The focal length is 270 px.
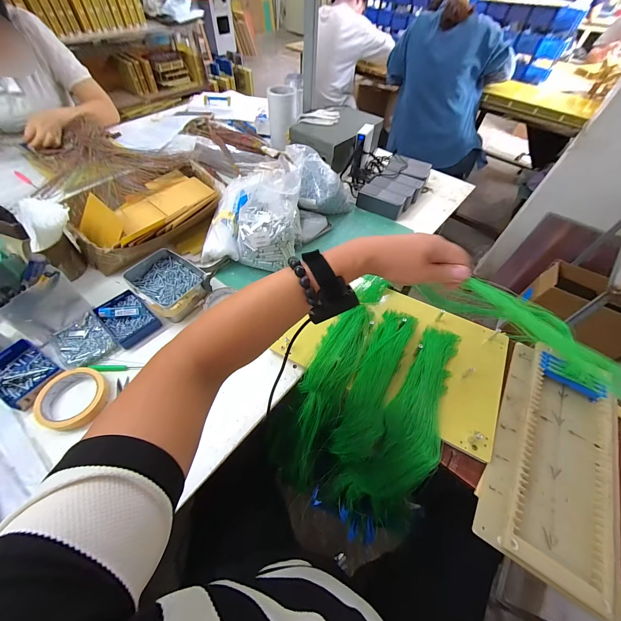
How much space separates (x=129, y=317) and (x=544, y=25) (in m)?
2.204

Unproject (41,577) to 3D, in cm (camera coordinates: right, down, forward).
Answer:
(-15.1, 15.0, 15.2)

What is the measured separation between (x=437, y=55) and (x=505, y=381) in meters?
1.362

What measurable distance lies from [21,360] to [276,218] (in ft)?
1.802

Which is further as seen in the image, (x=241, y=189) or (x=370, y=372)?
(x=241, y=189)

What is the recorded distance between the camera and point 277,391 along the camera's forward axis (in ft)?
1.575

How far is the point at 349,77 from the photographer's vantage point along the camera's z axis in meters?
1.534

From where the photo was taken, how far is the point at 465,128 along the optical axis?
1.230 metres

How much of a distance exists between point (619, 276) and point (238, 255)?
3.038 feet

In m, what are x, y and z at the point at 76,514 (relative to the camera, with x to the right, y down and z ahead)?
(-0.154, 0.135, 0.179)

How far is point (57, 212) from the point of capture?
0.617m

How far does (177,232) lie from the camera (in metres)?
0.644

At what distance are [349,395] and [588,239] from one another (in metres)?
1.201

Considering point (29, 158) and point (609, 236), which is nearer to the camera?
point (29, 158)

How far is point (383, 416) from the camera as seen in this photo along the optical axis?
442 mm

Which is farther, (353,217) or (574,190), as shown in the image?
(574,190)

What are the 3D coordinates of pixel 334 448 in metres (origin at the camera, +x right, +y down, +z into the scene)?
(0.046, 0.264, 0.520)

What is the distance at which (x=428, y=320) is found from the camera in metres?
0.539

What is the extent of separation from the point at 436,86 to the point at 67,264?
59.85 inches

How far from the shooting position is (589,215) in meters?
1.012

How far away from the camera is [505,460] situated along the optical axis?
40.6 centimetres

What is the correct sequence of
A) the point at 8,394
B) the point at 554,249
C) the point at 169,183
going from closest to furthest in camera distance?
1. the point at 8,394
2. the point at 169,183
3. the point at 554,249

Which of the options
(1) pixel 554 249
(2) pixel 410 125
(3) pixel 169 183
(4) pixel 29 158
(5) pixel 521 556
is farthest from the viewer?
(2) pixel 410 125
